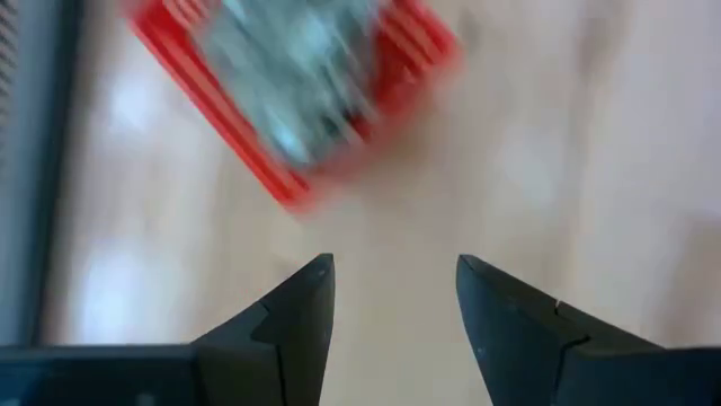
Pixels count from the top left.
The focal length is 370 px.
Input: I'd like the distance from the camera to the point at 608,285. Answer in a sentence.
Output: The point at 608,285 sits 7.8 inches from the camera.
Input: does the point at 652,72 exceed 6 inches in distance from the camera
Yes or no?
Output: Yes
Input: Quick one: the point at 116,236 or the point at 582,33, which is farther out from the camera? Answer in a sentence.
Output: Between the point at 116,236 and the point at 582,33, the one that lies farther from the camera is the point at 116,236.
Input: Which one is deeper in the image, the point at 399,381 or the point at 282,195? Answer in a sentence.
Output: Seen from the camera, of the point at 282,195 and the point at 399,381 the further one is the point at 399,381.
Input: Guess how far the point at 193,214 is from the lens. Answer in a sentence.
Output: In camera coordinates, the point at 193,214 has a depth of 10.2 inches.
